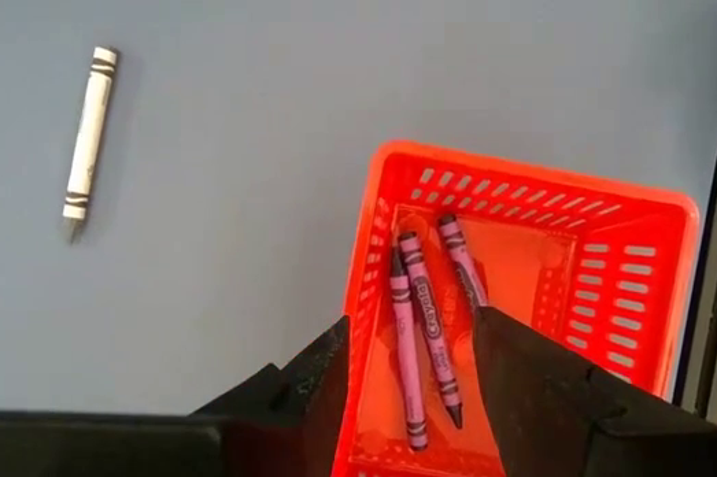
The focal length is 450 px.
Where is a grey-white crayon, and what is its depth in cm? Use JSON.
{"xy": [88, 135], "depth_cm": 19.7}
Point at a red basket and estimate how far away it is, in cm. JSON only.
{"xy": [631, 261], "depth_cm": 16.9}
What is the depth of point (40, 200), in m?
0.20
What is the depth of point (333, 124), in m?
0.21
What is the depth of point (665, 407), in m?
0.06
